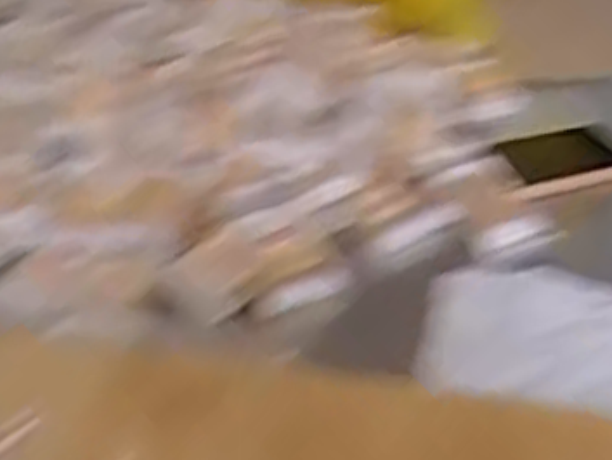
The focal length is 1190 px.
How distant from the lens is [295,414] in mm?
699

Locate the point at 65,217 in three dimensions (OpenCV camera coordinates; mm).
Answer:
(-174, -9, 882)

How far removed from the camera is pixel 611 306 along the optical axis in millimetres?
839

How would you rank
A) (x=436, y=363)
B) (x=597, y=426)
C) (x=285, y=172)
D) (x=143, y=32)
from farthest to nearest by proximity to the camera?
1. (x=143, y=32)
2. (x=285, y=172)
3. (x=436, y=363)
4. (x=597, y=426)

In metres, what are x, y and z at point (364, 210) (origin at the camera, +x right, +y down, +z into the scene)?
(0.046, -0.015, 0.914)

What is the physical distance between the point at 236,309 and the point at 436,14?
56.4cm

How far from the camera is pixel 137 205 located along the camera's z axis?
86.8 cm

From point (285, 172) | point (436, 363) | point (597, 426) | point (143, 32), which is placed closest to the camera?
point (597, 426)

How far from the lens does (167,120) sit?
0.890 meters

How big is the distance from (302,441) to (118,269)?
0.669 feet

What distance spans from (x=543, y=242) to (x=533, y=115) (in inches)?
8.82

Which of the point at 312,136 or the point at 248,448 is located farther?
the point at 312,136

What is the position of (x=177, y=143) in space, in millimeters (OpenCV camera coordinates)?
(-93, -63, 878)

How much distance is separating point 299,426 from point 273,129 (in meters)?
0.284

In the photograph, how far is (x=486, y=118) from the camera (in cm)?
109.3

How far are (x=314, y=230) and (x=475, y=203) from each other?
0.425 feet

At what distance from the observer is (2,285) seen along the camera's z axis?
82.1 cm

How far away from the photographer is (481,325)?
0.836 m

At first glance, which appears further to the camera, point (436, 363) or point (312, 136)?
point (312, 136)

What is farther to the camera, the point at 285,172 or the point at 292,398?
the point at 285,172

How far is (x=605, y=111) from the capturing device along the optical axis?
1.424 meters

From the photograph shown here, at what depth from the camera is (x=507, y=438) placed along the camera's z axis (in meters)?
0.656

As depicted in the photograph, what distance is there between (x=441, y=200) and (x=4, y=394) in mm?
371
